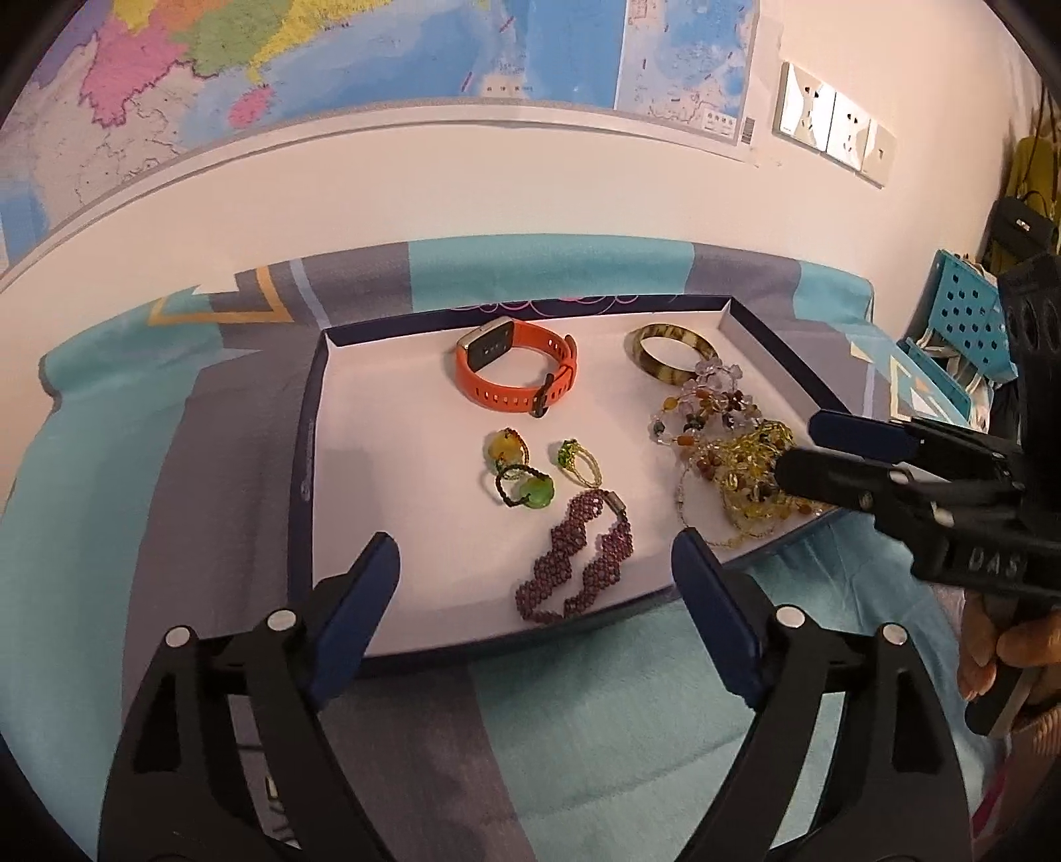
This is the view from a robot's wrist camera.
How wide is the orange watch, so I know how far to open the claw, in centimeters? I'd estimate 6.6 cm.
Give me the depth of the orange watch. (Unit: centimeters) Maybe 23.1 cm.
